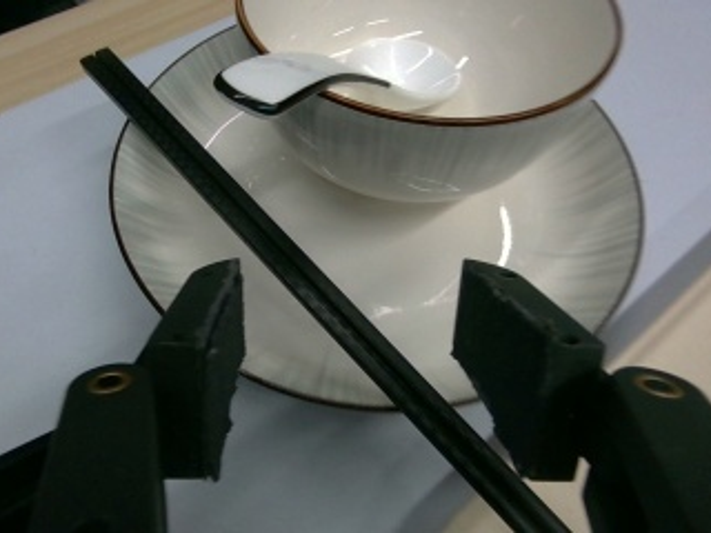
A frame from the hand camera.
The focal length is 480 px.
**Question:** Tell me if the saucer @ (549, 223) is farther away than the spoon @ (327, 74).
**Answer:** yes

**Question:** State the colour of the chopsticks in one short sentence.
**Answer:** The chopsticks are black.

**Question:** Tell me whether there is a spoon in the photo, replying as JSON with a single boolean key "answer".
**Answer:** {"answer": true}

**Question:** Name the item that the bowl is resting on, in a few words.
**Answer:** A round plate

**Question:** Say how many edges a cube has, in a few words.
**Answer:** Twelve edges

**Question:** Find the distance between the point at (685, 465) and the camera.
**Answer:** 5.7 cm

